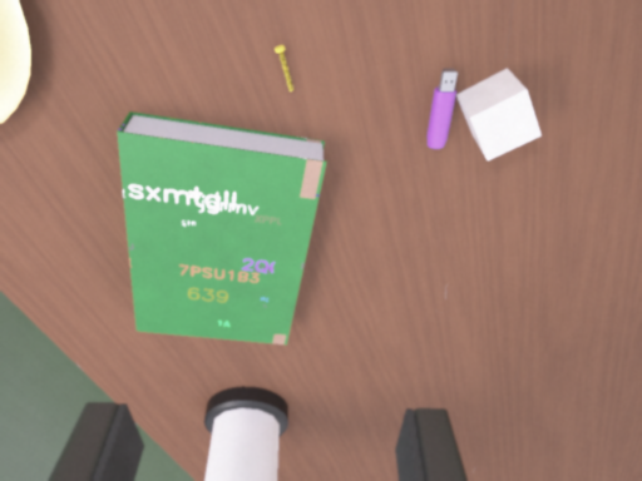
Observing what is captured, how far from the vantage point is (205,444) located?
57.0 centimetres

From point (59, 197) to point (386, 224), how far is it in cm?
23.9

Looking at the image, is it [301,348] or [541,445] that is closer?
[301,348]

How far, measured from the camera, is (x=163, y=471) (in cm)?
95.5

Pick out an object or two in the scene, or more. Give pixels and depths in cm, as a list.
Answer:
- book [216, 226]: 32.6 cm
- block [499, 114]: 27.4 cm
- plug [442, 109]: 29.5 cm
- bolt [280, 50]: 27.4 cm

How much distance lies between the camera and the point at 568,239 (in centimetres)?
38.0

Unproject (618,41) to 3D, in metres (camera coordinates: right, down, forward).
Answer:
(0.176, -0.118, 0.282)

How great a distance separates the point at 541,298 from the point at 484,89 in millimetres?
220

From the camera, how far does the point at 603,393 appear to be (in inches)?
20.71

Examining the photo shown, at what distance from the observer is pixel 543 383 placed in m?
0.510

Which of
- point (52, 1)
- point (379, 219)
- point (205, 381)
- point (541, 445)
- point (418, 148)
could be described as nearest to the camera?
point (52, 1)

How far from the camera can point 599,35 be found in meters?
0.279

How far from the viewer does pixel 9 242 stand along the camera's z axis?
1.197 feet

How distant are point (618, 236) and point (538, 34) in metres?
0.190

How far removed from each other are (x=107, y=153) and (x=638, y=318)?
476 millimetres

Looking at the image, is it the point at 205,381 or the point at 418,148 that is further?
the point at 205,381

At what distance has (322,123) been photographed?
310 mm

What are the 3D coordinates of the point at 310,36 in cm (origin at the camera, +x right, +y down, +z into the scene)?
(-0.6, -11.8, 27.5)
